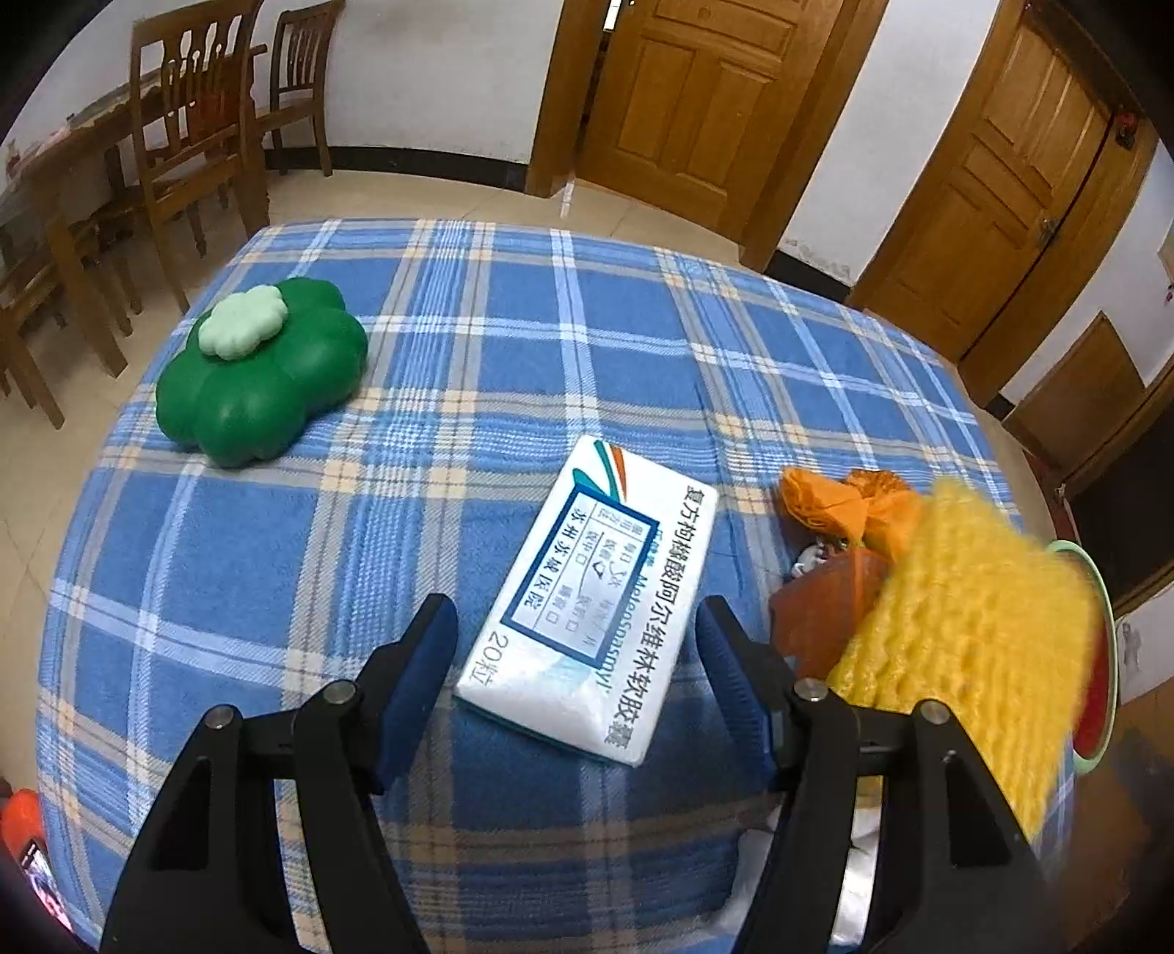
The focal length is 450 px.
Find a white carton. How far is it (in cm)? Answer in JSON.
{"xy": [572, 657], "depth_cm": 10.5}
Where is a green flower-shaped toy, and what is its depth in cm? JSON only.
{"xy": [242, 409], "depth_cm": 12.0}
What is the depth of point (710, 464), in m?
0.17
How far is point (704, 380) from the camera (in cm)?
20.3
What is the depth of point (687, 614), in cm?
11.7
